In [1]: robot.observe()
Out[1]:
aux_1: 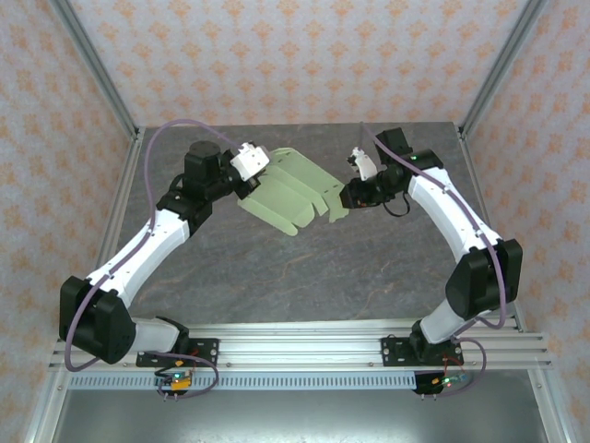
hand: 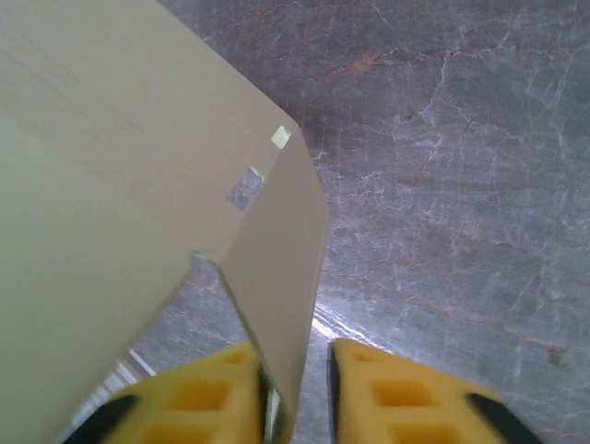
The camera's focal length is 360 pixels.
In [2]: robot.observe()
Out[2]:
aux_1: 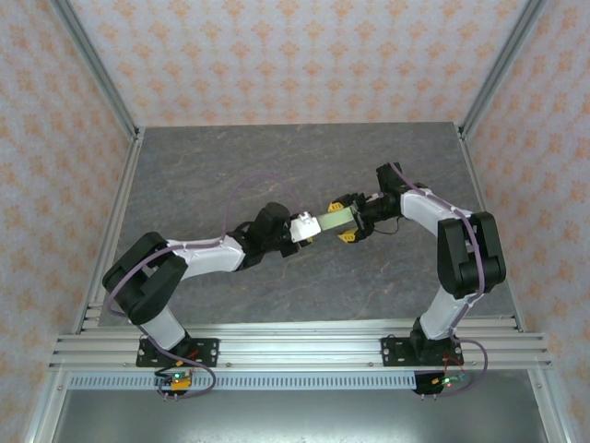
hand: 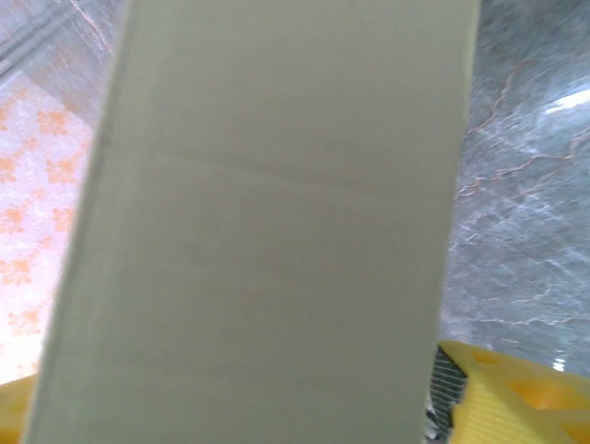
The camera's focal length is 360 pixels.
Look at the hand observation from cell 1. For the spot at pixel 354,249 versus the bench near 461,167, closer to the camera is the bench near 461,167.
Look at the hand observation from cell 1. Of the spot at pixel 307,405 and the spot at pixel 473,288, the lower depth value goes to the spot at pixel 473,288.
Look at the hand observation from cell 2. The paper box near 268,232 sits 59 mm from the camera.
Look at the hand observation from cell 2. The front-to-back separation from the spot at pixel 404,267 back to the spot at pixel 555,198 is 58 mm.
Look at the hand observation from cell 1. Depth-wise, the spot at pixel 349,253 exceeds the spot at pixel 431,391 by 218 mm.
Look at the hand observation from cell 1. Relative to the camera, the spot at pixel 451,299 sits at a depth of 247 mm.
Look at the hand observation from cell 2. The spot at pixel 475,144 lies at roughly 123 mm from the camera.
